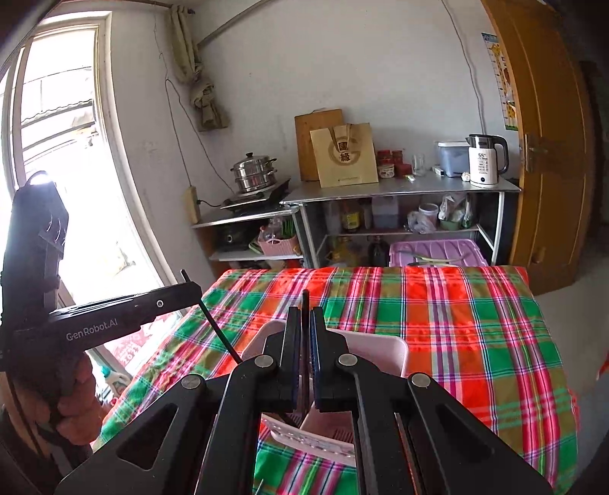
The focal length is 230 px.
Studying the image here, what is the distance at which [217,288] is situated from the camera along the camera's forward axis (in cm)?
58.4

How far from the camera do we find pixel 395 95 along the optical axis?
1.052m

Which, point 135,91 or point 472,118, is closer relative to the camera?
point 135,91

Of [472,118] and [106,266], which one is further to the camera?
[106,266]

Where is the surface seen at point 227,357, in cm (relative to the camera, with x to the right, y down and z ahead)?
(-13.6, 18.3, 37.6)

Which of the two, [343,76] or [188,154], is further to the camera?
[188,154]

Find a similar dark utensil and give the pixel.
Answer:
(305, 300)

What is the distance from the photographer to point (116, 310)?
90 millimetres

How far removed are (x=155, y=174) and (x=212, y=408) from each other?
4.602ft

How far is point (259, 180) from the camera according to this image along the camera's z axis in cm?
127.2

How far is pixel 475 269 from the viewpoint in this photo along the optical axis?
0.413 m

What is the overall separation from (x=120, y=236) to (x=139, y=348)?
2.435 metres

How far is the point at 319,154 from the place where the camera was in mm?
1121

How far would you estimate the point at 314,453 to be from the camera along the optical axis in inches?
8.00

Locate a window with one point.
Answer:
[64, 152]

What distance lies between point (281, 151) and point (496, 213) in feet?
4.440

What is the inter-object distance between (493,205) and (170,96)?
1.986m

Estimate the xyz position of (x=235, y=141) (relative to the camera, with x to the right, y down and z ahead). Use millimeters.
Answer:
(-482, -815, 1485)

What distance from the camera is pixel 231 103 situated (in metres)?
1.342
